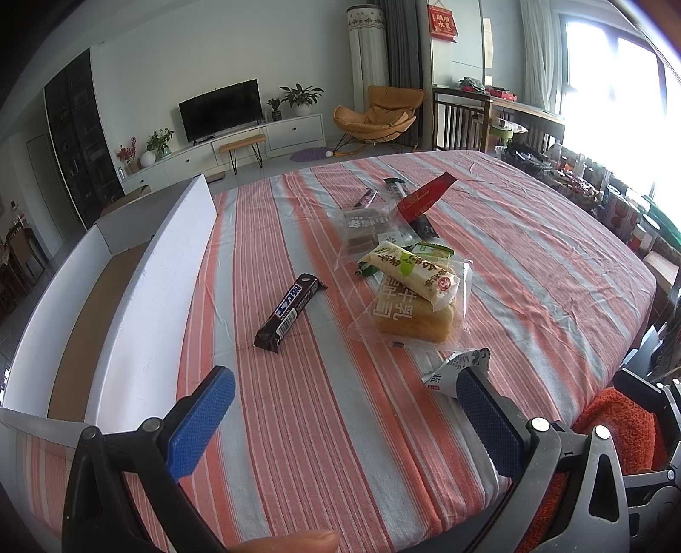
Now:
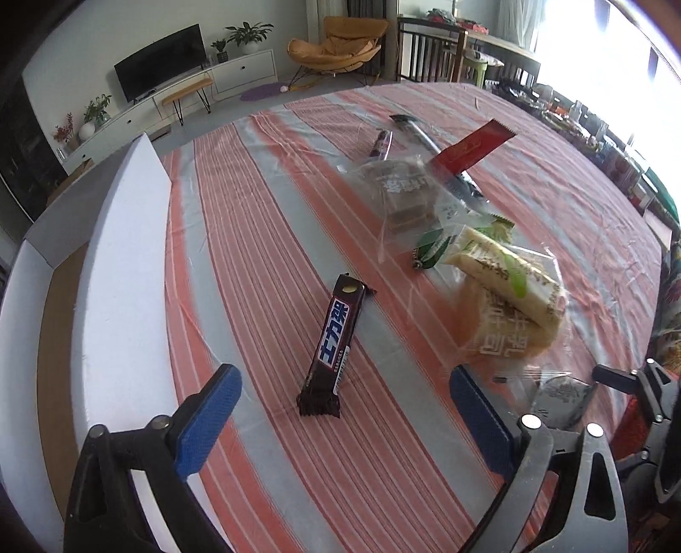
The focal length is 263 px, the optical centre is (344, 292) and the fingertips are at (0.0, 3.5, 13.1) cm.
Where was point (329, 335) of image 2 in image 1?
[285, 301]
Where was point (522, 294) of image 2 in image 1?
[407, 274]
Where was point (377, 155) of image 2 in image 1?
[359, 207]
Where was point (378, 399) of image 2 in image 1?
[308, 348]
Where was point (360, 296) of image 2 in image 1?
[312, 284]
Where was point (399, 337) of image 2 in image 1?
[333, 314]
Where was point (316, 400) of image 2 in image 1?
[265, 334]
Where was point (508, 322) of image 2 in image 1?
[397, 295]
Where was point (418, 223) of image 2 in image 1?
[366, 247]
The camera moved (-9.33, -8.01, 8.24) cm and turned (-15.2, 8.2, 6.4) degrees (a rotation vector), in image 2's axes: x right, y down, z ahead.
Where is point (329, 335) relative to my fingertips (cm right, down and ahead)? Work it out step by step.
Match in image 1: (285, 301)
Lens distortion: small
Without the rotation = (285, 301) rotated by (15.2, -8.2, -6.4) degrees = (239, 238)
Disparity in y = 238 − 335 = -97 px
Pixels from centre = 238 − 292 = -54 px
Depth = (focal length × move down − pixels from centre × move ahead) ÷ disparity = (263 × (-8.01) − (-54) × 8.24) ÷ (-97) = (-2106.63 − (-444.96)) ÷ (-97) = -1661.67 ÷ (-97) = 17.1 cm
Right of the camera = (x − centre x) × depth ÷ focal length = (329 − 344) × 17.1 ÷ 263 = -1.0 cm
Down from the camera = (y − centre y) × depth ÷ focal length = (335 − 292) × 17.1 ÷ 263 = 2.8 cm
Offset = (right, down, depth) − fingertips = (-1.0, 2.8, 17.1) − (0.0, 3.5, 13.1) = (-1.0, -0.7, 4.0) cm
If I closed now, would that point be between the fingertips? no
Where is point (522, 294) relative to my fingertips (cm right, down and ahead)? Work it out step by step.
Match in image 1: (407, 274)
Lens distortion: too large to triangulate
Depth by eye ≈ 13.6 cm
Right of the camera ≈ 11.1 cm
Down from the camera ≈ 0.1 cm
Offset = (right, down, depth) − fingertips = (11.1, 0.1, 13.6) − (0.0, 3.5, 13.1) = (11.1, -3.4, 0.5) cm
If I closed now, would that point be between the fingertips? no
